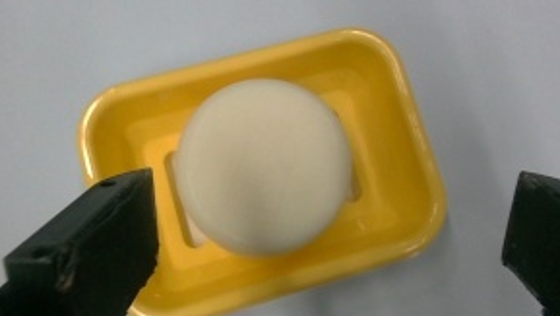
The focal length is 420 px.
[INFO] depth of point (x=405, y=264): 7.5 inches.
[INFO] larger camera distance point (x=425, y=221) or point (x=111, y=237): Point (x=425, y=221).
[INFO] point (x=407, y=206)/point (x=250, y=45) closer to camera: Point (x=407, y=206).
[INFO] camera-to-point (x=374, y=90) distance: 7.1 inches.
